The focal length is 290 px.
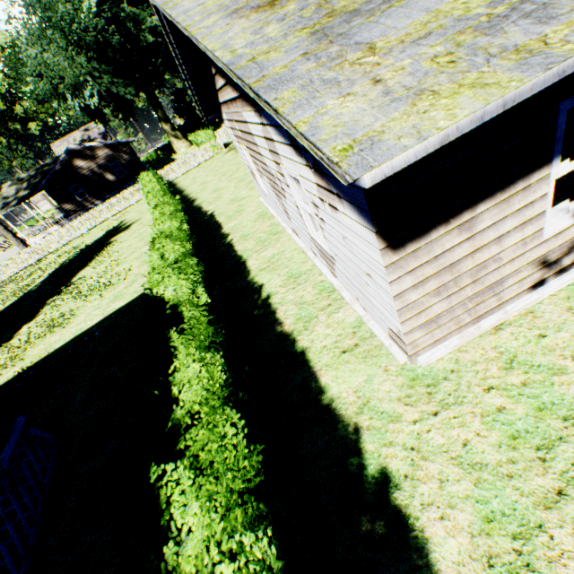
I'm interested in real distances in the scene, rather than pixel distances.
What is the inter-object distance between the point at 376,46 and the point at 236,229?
400 inches

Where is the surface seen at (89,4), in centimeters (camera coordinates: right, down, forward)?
(-1714, -2445, 2488)

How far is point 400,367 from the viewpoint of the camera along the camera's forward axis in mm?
4332

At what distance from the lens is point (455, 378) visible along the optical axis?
3.90 metres

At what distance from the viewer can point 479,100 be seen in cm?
112

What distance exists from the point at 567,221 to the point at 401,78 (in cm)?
376

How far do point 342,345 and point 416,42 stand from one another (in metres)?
4.27

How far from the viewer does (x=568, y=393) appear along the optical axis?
129 inches

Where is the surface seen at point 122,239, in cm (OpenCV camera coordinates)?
(-1050, -300, 1831)

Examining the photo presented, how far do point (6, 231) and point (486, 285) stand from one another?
3447 centimetres

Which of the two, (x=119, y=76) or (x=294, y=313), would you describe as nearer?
(x=294, y=313)

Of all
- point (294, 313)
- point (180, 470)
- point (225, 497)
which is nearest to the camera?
point (225, 497)

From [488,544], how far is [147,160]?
2546 inches

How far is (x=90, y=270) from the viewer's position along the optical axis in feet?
52.6

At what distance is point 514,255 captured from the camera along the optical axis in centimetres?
363

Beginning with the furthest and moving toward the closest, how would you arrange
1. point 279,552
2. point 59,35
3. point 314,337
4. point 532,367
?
point 59,35 > point 314,337 > point 532,367 > point 279,552

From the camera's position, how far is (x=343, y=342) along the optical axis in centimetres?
511

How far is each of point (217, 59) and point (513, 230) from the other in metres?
3.62

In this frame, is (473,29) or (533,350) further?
(533,350)

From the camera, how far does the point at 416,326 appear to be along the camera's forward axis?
3779mm

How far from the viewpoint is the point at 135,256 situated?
14422mm

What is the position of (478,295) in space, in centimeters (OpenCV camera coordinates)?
(255, 11, 383)

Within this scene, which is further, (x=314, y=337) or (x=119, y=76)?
(x=119, y=76)
